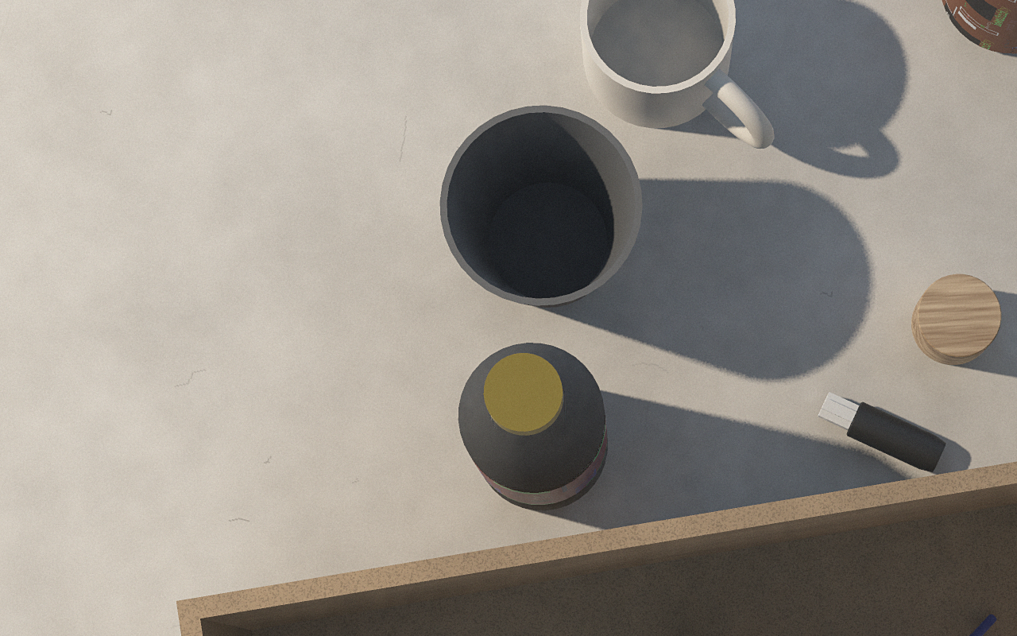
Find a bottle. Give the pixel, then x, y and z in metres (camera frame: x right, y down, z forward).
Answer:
(535, 425), at (0.010, 0.041, 1.188)

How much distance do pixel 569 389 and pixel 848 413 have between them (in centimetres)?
20.1

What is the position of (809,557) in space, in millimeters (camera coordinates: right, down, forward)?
(135, 107, 1405)

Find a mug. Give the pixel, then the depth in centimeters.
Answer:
(667, 59), 143.5 centimeters

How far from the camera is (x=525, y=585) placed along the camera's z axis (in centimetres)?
140.8

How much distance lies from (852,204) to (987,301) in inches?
3.22

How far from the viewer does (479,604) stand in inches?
55.44

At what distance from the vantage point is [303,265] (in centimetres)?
143.4

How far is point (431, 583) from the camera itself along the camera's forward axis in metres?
1.271

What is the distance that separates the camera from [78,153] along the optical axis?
1445 millimetres

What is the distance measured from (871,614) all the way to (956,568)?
0.043m

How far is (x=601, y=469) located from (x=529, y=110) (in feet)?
0.564

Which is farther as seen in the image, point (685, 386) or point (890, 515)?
point (685, 386)

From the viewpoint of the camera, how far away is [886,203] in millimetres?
1426

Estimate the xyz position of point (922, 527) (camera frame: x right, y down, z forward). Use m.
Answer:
(0.186, 0.094, 1.404)

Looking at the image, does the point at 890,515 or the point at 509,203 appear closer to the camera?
the point at 890,515

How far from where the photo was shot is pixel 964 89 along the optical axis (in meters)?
1.432

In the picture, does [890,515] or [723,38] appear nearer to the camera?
[890,515]

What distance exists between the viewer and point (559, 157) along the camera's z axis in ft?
4.564
